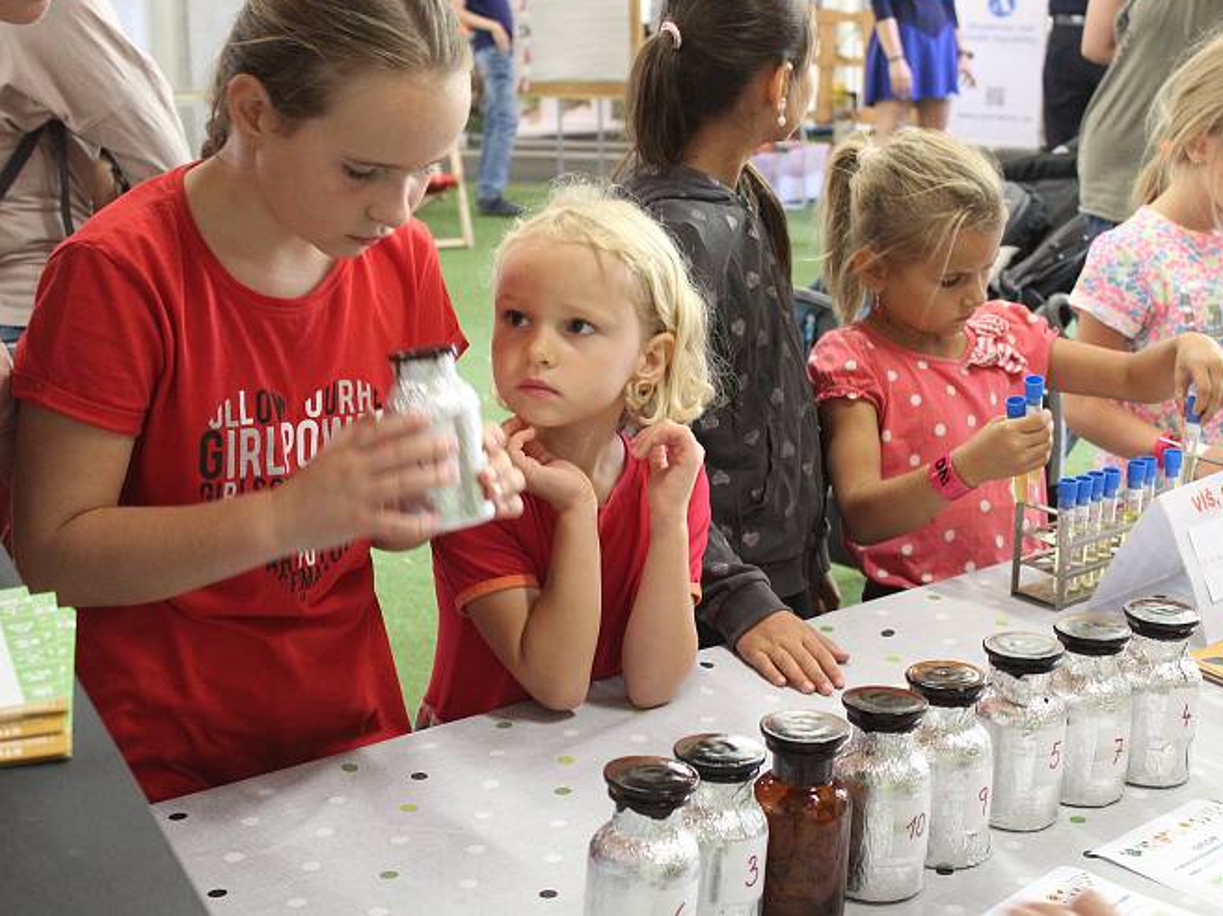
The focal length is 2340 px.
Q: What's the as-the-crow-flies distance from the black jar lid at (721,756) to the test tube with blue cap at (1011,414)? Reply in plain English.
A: The 3D distance between the black jar lid at (721,756) and the test tube with blue cap at (1011,414) comes to 0.81 metres.
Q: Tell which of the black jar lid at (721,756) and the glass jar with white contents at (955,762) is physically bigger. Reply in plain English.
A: The bigger of the two, the glass jar with white contents at (955,762) or the black jar lid at (721,756), is the glass jar with white contents.
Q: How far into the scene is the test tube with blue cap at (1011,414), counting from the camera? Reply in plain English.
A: Along the camera's viewing axis, the test tube with blue cap at (1011,414) is 2.11 metres out.
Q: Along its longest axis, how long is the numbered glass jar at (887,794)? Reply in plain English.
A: In real life, the numbered glass jar at (887,794) is about 0.14 metres long.
